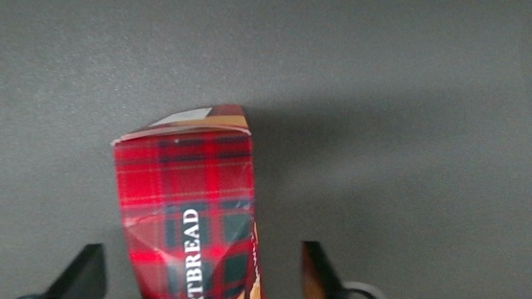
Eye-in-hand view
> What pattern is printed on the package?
It has a tartan check pattern, mostly red with dark lines and patches.
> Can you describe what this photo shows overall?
A red tartan package with white lettering is near the bottom left of the view, against a plain grey surface. Dark gripper tips poke in at the bottom edge on either side of it, and a soft shadow falls to the right of the package.
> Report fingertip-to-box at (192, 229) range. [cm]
Approximately 5.5 cm.
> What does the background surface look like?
It is a plain, dull grey surface.
